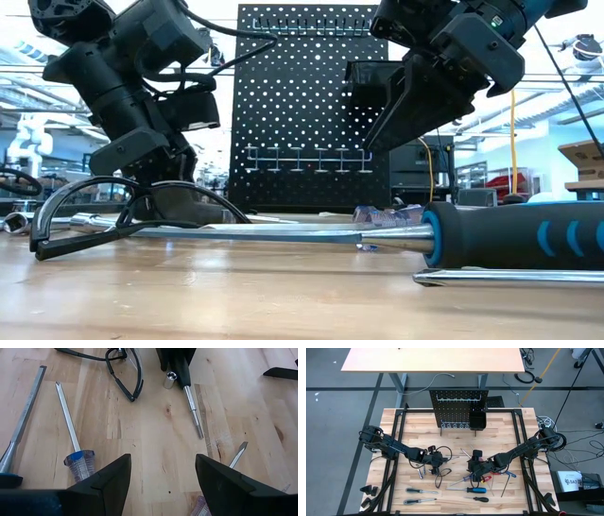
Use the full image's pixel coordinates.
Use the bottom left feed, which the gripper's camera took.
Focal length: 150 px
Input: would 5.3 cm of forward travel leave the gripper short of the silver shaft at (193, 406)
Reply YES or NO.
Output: YES
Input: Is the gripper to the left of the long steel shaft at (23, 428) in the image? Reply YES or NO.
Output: NO
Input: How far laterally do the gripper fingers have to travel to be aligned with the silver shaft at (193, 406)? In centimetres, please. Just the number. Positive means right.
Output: 5.4
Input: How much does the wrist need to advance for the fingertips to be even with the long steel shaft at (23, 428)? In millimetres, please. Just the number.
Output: 64
